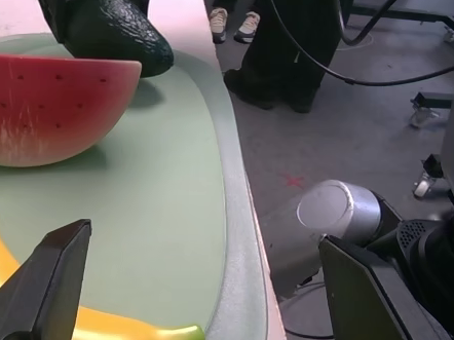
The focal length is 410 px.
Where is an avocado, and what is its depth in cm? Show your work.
Pixel: (106, 28)
Edge pixels: (65, 14), (168, 45)
Size in the image = sqrt((168 - 65)^2 + (45 - 14)^2) = 108 px
True size ≈ 8.0 cm
Distance from the camera = focal length * true size / size in the image = 410 * 8.0 / 108 = 30.4 cm
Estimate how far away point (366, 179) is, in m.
1.380
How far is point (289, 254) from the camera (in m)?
0.436
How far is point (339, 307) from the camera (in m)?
0.109
